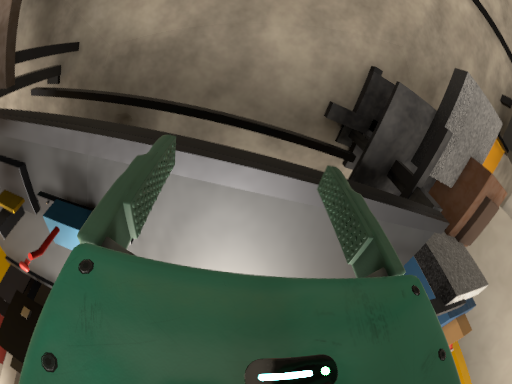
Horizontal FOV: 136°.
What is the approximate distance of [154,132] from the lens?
38.6 centimetres

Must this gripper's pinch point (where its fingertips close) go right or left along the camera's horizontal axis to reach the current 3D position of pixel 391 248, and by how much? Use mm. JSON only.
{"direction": "right", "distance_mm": 67}

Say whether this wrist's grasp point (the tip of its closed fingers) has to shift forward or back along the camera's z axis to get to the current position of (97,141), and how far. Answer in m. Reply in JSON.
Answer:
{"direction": "forward", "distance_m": 0.184}

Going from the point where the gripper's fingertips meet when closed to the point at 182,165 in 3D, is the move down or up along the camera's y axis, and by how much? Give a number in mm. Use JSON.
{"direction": "up", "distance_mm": 29}

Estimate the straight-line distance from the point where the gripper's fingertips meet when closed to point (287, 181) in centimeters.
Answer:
26.3

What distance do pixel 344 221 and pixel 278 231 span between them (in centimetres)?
40.8

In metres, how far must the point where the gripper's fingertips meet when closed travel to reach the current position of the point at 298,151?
1.201

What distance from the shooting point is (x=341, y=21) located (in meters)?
0.829

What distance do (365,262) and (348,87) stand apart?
1244 mm

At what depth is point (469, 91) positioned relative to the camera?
50.8cm

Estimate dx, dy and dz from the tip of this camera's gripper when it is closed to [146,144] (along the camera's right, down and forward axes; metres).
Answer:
(-0.191, -0.065, 0.198)

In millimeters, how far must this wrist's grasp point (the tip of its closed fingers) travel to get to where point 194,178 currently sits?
268

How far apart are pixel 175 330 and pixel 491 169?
228.6cm

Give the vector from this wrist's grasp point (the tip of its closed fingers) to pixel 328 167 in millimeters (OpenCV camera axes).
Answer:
(54, 2, 0)

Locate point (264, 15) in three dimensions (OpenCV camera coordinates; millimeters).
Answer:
(43, -883, 826)

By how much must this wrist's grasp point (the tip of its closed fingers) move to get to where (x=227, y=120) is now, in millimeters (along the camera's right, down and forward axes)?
(-121, -292, 753)

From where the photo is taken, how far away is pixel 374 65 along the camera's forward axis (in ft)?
3.166

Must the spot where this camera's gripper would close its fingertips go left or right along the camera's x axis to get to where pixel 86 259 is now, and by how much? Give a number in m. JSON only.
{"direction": "left", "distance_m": 0.037}

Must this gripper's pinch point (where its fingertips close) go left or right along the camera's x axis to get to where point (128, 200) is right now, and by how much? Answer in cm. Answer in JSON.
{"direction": "left", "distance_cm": 4.8}

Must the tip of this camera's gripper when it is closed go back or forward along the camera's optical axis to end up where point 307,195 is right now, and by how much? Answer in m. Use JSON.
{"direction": "forward", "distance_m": 0.277}
